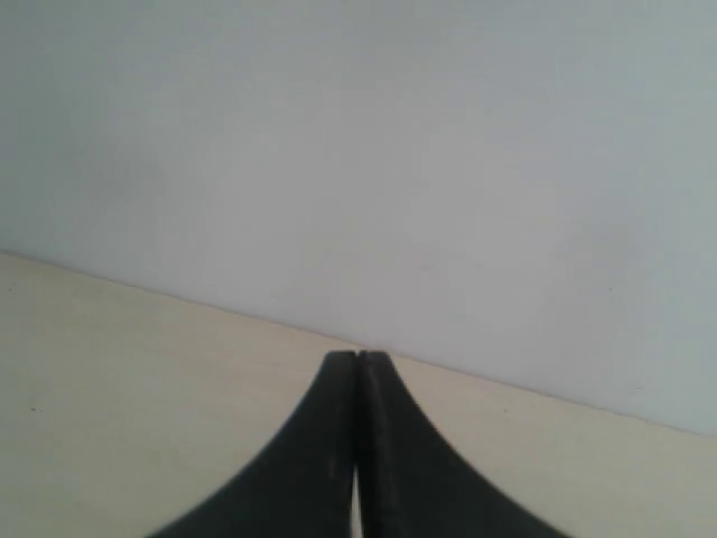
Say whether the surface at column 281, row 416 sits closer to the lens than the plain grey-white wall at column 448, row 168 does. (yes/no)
yes

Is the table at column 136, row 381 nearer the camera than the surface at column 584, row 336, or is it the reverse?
The table at column 136, row 381 is in front.

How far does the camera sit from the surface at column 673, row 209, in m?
0.641 m or so.

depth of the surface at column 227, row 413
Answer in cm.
Close to 50.7 cm.

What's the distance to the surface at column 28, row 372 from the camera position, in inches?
19.1 in from the camera.

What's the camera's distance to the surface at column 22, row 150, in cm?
I'd estimate 63.2 cm.

